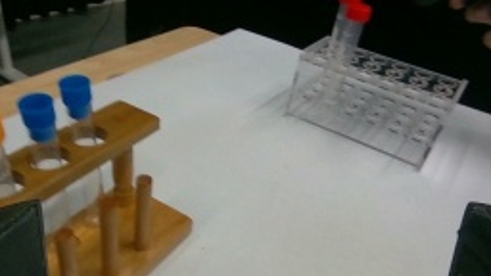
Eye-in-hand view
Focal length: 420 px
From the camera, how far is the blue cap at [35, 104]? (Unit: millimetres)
Roughly 197 millimetres.
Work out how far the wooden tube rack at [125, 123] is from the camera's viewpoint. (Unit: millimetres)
Maybe 257 millimetres.
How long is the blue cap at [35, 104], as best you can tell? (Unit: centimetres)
close to 2.2 centimetres
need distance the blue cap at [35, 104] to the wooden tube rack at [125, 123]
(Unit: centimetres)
My estimate is 6.7 centimetres.
